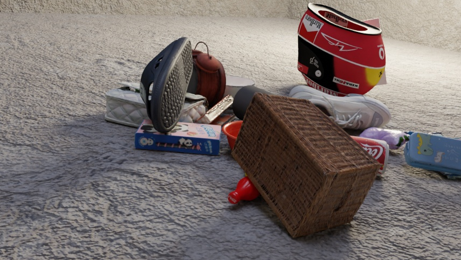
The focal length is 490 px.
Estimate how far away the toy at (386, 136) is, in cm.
103.3
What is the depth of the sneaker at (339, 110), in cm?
110.2
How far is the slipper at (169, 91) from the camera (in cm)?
95.1
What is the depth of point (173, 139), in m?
0.92
